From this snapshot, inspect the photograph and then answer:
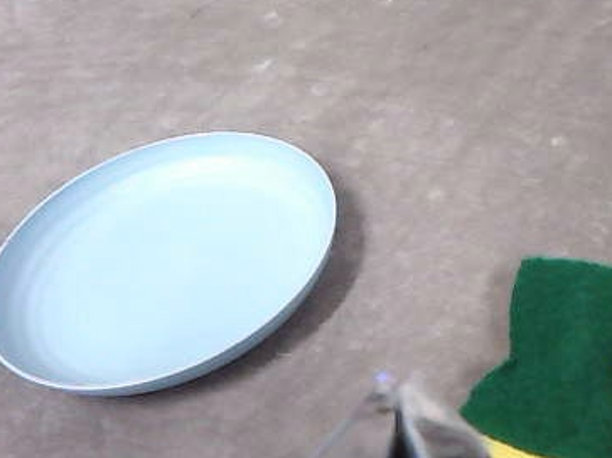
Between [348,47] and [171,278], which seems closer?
[171,278]

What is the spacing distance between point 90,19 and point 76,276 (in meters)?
0.37

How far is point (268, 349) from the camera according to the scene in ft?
1.31

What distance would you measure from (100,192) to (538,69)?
0.31m

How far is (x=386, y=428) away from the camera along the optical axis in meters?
0.11

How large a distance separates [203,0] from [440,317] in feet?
1.51

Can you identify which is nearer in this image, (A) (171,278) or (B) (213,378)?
(B) (213,378)

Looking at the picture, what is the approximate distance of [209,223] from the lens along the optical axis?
47.7 centimetres

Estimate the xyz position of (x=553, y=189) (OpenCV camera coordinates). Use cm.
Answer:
(14.4, -2.3, 43.0)

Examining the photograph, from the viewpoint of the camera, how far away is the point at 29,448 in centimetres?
39.2

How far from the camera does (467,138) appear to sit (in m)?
0.48

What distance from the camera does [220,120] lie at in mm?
572

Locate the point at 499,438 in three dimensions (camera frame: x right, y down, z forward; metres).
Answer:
(0.076, 0.083, 0.292)

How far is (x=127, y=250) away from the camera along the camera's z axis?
476mm

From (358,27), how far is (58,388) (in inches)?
14.91

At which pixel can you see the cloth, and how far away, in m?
(570,374), 0.301 m

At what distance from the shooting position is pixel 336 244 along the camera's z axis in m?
0.44

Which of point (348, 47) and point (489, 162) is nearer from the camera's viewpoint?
point (489, 162)
